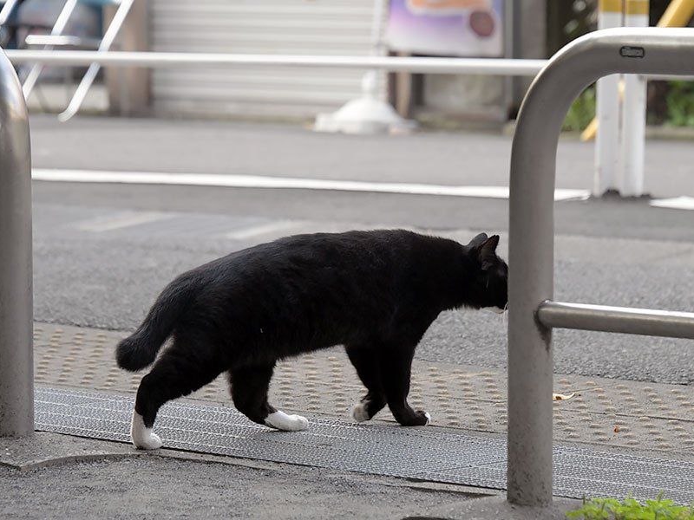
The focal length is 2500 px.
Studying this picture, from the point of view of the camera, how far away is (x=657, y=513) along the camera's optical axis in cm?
482

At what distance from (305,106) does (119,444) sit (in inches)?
966

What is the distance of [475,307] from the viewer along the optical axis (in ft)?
24.2

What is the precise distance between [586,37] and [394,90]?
24139 millimetres

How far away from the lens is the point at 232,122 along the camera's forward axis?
98.6ft

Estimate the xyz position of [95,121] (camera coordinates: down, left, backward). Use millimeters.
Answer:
(-1615, 2931, -29186)

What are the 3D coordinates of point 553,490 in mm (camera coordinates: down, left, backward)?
(499, -447, -5416)

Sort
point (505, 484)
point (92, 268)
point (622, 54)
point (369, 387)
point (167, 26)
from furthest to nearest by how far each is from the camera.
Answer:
point (167, 26) → point (92, 268) → point (369, 387) → point (505, 484) → point (622, 54)

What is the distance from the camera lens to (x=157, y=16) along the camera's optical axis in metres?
32.2

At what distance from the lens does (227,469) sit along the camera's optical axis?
19.3 feet

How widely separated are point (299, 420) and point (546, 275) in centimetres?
186

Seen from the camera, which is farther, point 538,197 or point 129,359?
point 129,359

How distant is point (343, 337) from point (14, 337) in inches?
38.4

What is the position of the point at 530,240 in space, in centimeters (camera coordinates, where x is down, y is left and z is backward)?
(-4, -36, -489)

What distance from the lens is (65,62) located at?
16916mm

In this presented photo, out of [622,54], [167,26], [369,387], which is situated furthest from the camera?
[167,26]

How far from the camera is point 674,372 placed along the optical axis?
7.96 m

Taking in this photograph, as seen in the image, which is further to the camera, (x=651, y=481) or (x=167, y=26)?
(x=167, y=26)

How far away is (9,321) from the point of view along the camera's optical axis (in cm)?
603

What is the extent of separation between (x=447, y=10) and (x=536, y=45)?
1.66 m

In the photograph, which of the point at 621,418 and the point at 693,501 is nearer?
the point at 693,501

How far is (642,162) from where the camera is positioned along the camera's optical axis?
602 inches

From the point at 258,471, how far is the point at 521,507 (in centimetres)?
97
